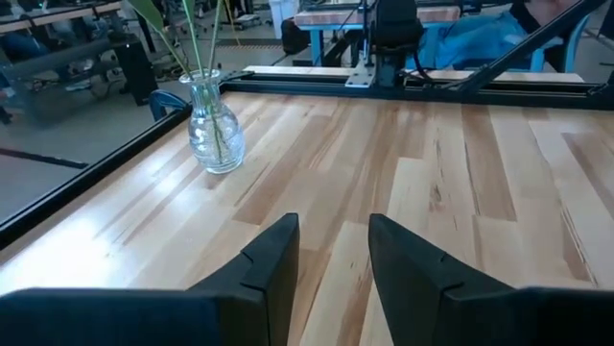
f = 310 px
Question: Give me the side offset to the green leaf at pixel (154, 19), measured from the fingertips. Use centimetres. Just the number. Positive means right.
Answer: -16.9

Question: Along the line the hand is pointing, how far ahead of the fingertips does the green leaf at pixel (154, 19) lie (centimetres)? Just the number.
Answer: 25.4

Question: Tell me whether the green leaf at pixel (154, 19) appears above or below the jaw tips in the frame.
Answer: above

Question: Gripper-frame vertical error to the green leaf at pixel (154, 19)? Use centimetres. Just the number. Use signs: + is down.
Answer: -9.8

